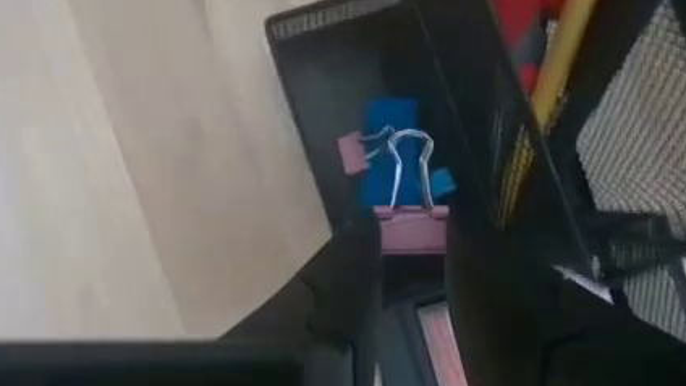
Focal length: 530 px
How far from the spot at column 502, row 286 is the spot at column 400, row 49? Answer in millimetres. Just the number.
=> 146
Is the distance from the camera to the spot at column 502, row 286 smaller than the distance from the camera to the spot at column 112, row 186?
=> yep
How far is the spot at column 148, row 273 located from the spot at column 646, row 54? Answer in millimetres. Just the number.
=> 225
